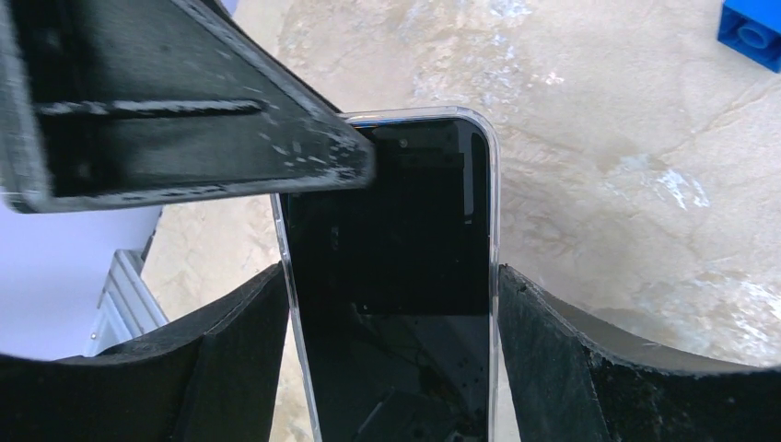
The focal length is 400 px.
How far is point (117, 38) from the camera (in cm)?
9.8
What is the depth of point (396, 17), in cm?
31.9
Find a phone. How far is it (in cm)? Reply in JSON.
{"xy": [389, 246], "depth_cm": 13.7}
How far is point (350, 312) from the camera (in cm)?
14.3
